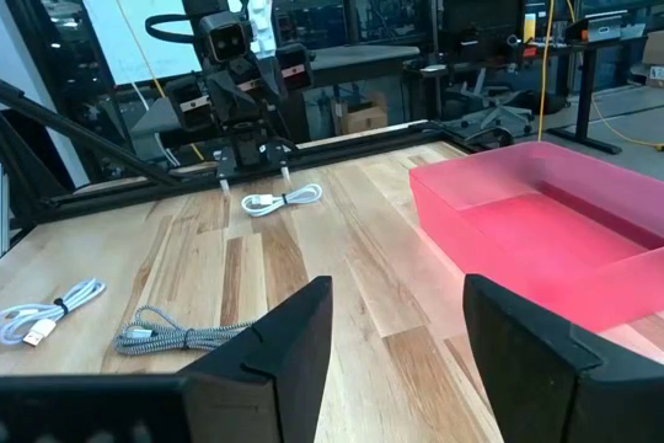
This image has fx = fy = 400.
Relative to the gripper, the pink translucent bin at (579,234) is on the right.
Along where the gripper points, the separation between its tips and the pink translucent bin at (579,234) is 0.302 metres.
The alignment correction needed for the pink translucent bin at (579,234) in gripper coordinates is 0.221 metres right and 0.106 metres down.
